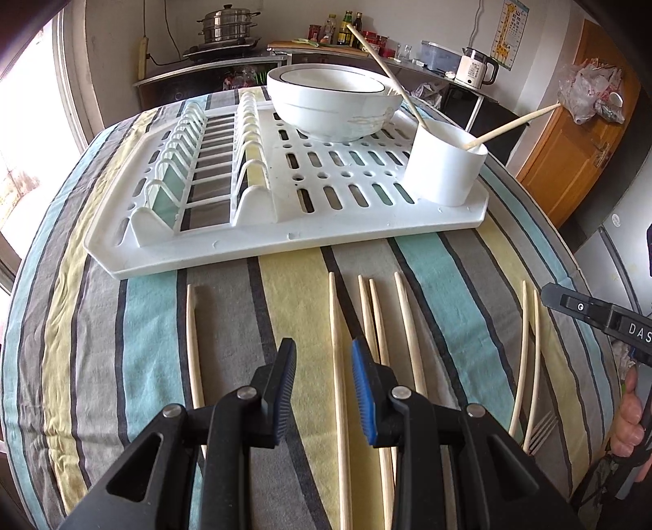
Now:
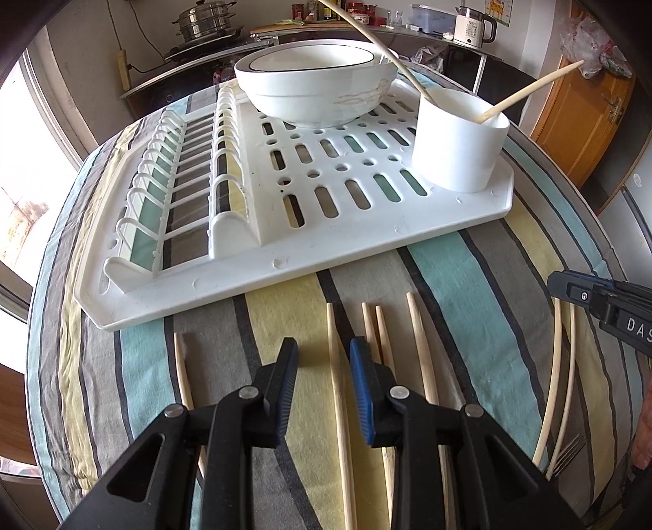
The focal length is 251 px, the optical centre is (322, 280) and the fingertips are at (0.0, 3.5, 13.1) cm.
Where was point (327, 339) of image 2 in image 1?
[328, 301]
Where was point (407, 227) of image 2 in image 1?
[397, 223]
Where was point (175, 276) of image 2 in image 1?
[194, 237]
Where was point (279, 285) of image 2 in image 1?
[290, 253]
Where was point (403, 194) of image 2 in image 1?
[395, 200]
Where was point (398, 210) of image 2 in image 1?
[391, 211]
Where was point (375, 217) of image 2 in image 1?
[372, 213]
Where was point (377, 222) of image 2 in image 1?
[373, 217]
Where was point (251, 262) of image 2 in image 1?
[268, 233]
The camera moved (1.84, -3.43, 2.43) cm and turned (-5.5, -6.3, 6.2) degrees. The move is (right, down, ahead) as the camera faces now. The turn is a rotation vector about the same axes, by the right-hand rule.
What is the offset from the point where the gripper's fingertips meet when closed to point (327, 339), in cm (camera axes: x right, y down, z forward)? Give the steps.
Same point in image 1: (328, 301)
Lens distortion: small
Corrected for the turn = (328, 301) rotated by (5.5, 6.3, -6.2) degrees = (357, 275)
Disparity in y = 275 − 339 = -64 px
Pixels from centre = 275 − 280 = -5 px
Depth = (focal length × move down − pixels from centre × move ahead) ÷ disparity = (251 × (-3.43) − (-5) × 2.43) ÷ (-64) = (-860.93 − (-12.15)) ÷ (-64) = -848.78 ÷ (-64) = 13.3 cm
Right of the camera = (x − centre x) × depth ÷ focal length = (327 − 322) × 13.3 ÷ 251 = 0.3 cm
Down from the camera = (y − centre y) × depth ÷ focal length = (339 − 280) × 13.3 ÷ 251 = 3.1 cm
From the fingertips = (right, down, depth) − fingertips = (0.3, 3.1, 13.3) − (0.0, 3.5, 13.1) = (0.3, -0.4, 0.2) cm
If I closed now, would that point be between the fingertips? yes
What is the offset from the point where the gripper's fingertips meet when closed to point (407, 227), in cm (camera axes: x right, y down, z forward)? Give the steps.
Same point in image 1: (397, 223)
Lens distortion: small
Corrected for the turn = (397, 223) rotated by (5.5, 6.3, -6.2) degrees = (422, 184)
Disparity in y = 184 − 227 = -43 px
Pixels from centre = 184 − 280 = -96 px
Depth = (focal length × move down − pixels from centre × move ahead) ÷ disparity = (251 × (-3.43) − (-96) × 2.43) ÷ (-43) = (-860.93 − (-233.28)) ÷ (-43) = -627.65 ÷ (-43) = 14.6 cm
Right of the camera ≈ 5.3 cm
Down from the camera ≈ -3.2 cm
From the fingertips = (right, down, depth) − fingertips = (5.3, -3.2, 14.6) − (0.0, 3.5, 13.1) = (5.3, -6.7, 1.5) cm
If I closed now, would that point be between the fingertips? no
